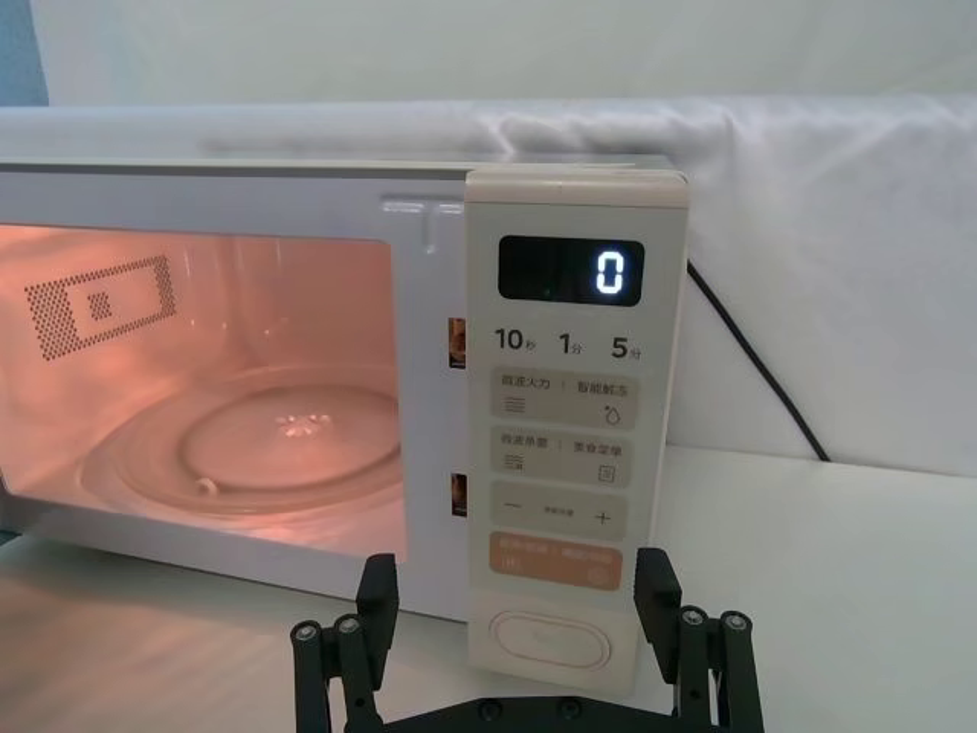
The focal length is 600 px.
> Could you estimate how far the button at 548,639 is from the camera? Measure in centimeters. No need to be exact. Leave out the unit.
28
